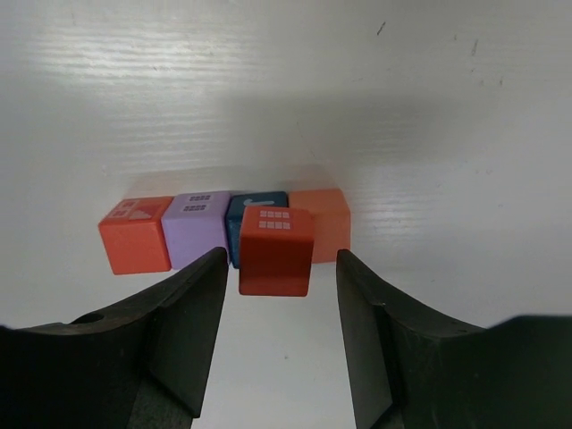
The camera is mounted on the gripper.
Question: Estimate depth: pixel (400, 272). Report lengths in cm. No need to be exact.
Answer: About 22 centimetres

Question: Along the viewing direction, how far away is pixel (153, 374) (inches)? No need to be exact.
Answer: About 3 inches

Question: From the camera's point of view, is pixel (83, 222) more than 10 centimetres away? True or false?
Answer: True

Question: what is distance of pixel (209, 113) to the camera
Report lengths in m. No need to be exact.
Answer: About 0.17 metres

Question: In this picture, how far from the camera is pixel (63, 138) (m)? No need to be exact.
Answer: About 0.18 metres

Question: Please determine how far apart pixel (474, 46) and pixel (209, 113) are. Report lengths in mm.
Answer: About 132 millimetres

